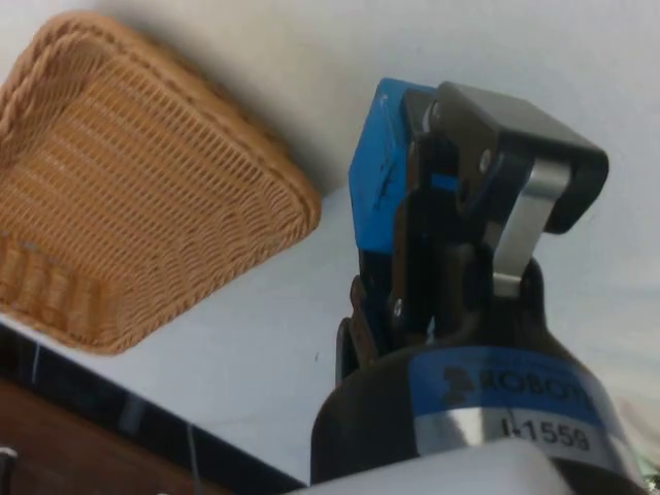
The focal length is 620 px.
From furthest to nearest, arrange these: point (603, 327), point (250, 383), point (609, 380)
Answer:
point (250, 383)
point (609, 380)
point (603, 327)

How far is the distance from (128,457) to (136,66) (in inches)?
29.44

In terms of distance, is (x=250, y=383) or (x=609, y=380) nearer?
(x=609, y=380)

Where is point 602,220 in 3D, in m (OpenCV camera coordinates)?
(0.203, -0.029, 0.473)

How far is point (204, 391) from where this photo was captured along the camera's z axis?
0.71 meters

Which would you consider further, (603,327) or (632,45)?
(603,327)

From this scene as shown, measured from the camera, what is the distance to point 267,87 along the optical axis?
1.354 feet

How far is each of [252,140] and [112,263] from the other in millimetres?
234

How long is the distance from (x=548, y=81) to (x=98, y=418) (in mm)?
776

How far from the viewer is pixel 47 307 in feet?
1.76

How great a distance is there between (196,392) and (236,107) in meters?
0.41

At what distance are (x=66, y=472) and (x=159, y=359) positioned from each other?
46.1cm

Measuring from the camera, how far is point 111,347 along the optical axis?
0.54 meters

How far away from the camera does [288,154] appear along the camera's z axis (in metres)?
0.43

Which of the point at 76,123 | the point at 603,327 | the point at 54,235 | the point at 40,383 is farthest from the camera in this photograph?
the point at 40,383

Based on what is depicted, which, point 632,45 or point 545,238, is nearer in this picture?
point 632,45

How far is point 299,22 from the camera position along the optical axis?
1.240 feet

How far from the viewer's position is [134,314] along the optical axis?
0.54m

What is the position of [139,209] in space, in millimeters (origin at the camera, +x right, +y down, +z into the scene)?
(-149, -38, 488)

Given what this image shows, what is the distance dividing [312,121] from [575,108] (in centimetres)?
17.1

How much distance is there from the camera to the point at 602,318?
557 mm

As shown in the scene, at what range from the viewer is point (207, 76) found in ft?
1.34

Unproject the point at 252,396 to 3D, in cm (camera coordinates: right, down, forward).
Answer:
(-9.1, 15.7, 71.5)
